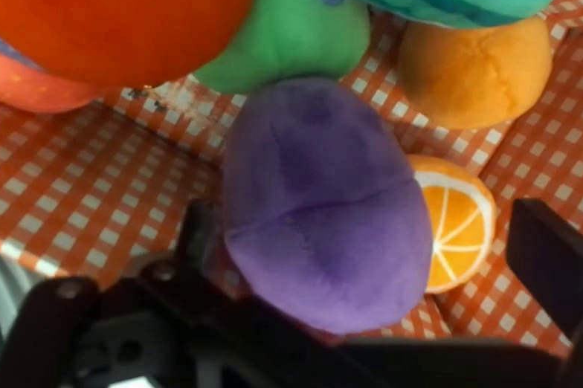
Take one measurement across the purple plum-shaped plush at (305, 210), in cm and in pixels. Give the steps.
Real span ≈ 5.7 cm
Endpoints: (222, 231), (418, 183)
Apparent span = √((418 - 222)² + (231 - 183)²) = 202 px
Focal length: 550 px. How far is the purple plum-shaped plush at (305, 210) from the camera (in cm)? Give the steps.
Depth = focal length × real span / apparent span = 550 × 5.7 / 202 = 15.5 cm
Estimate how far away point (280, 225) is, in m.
0.142
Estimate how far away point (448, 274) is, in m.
0.212
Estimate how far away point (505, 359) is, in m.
0.091
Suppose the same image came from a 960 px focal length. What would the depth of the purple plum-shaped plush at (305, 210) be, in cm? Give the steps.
Depth = focal length × real span / apparent span = 960 × 5.7 / 202 = 27.1 cm
